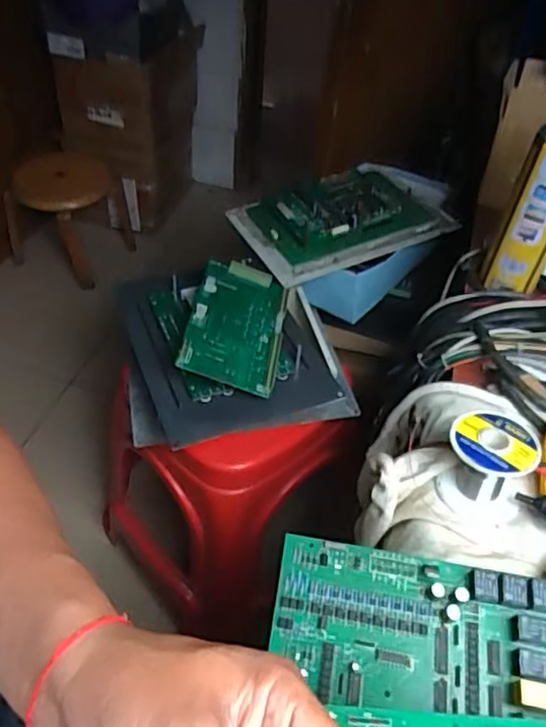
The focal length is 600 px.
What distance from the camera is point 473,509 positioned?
0.51 meters

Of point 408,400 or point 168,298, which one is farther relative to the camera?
point 168,298

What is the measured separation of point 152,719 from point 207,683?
24 mm

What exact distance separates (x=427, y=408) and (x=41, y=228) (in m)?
1.39

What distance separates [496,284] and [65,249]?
1276 mm

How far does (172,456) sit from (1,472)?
450mm

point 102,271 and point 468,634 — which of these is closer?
point 468,634

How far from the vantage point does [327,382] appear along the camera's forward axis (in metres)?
0.77

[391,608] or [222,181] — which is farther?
[222,181]

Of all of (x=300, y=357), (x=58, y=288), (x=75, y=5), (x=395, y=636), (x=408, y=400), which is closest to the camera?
(x=395, y=636)

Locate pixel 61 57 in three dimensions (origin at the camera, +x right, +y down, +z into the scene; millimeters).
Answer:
(-521, -755, 1407)

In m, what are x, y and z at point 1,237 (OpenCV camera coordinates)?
(-0.750, -0.348, 1.599)

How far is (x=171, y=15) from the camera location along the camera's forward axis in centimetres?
138.2

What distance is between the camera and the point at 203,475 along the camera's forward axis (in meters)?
0.79

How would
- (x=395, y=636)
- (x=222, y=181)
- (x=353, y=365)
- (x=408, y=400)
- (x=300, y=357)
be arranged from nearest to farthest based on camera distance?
(x=395, y=636)
(x=408, y=400)
(x=300, y=357)
(x=353, y=365)
(x=222, y=181)

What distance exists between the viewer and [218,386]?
74.1cm

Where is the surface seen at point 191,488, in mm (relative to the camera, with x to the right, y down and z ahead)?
(-111, 168, 822)

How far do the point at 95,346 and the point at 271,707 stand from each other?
139.1cm

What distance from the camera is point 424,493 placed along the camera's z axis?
0.52 metres

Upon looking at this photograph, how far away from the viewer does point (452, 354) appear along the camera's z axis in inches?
25.42

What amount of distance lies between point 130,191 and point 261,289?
101.6cm

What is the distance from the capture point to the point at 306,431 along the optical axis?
81.2cm

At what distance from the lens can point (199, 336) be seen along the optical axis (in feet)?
2.40
